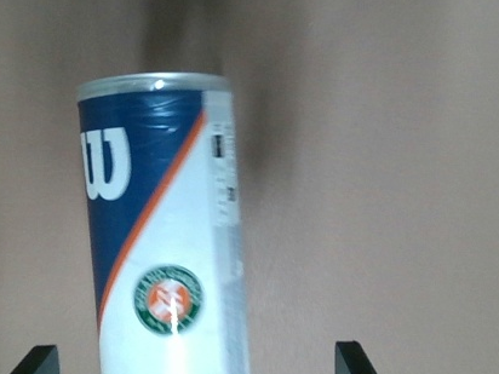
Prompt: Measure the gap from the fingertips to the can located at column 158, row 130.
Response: approx. 78 mm

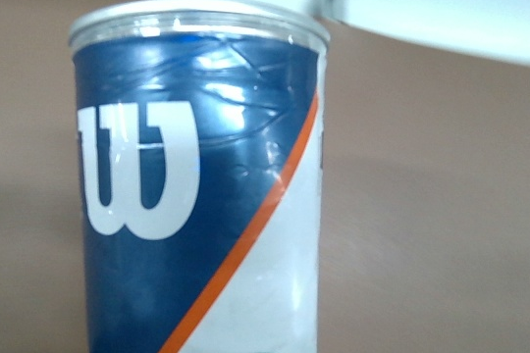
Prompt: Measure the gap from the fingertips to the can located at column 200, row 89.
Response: approx. 116 mm

